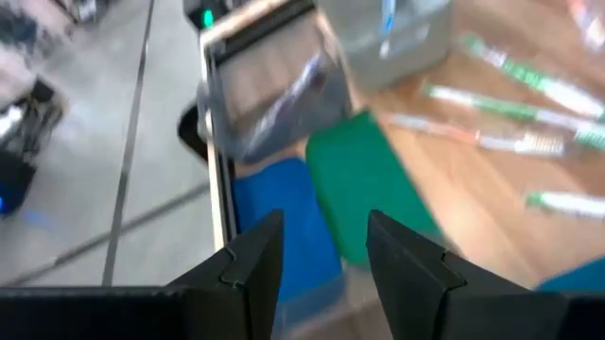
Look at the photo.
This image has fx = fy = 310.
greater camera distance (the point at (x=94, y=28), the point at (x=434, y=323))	the point at (x=94, y=28)
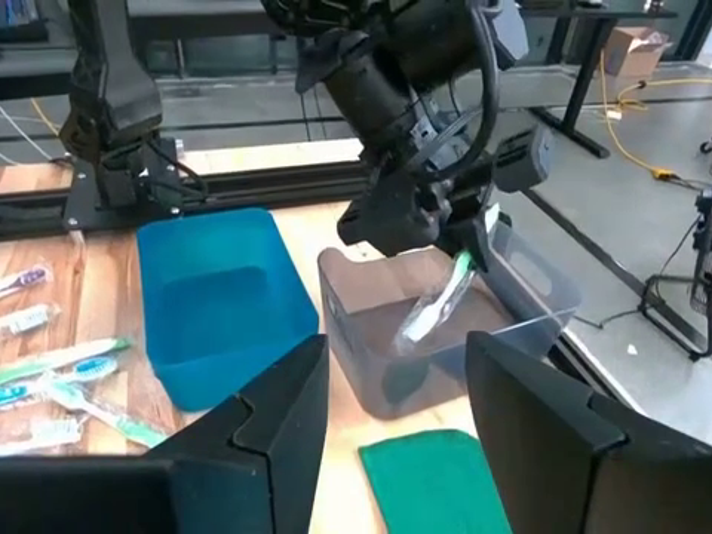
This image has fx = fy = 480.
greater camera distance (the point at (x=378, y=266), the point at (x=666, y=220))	the point at (x=666, y=220)
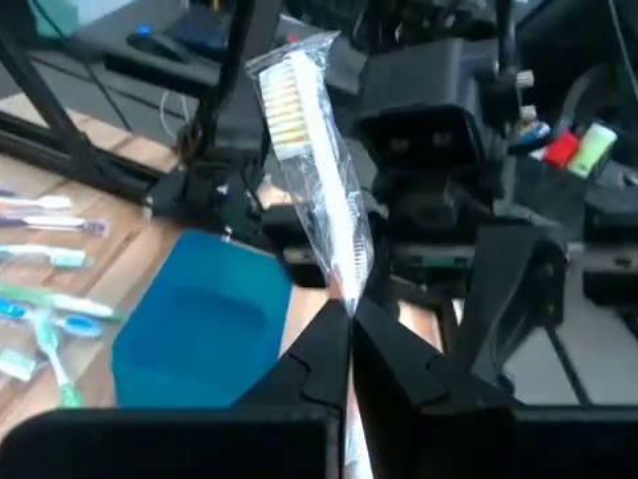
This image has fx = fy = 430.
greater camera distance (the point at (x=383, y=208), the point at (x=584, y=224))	the point at (x=383, y=208)
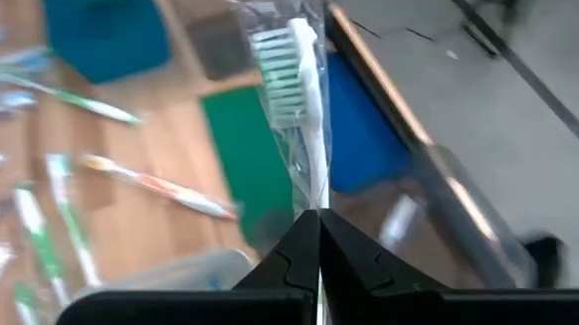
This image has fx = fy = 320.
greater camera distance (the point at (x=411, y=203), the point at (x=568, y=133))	the point at (x=568, y=133)
